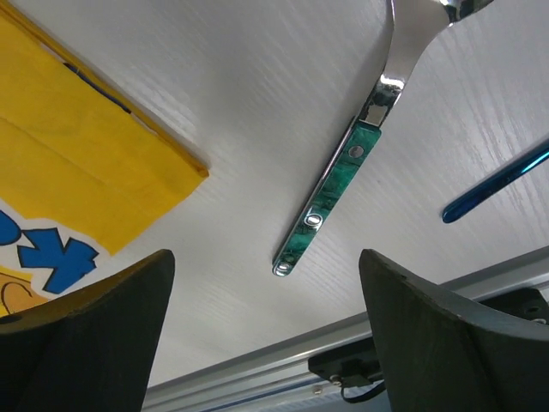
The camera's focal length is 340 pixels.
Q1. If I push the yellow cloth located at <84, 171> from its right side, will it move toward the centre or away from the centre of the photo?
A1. away from the centre

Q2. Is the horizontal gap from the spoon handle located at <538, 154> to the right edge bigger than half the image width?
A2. no

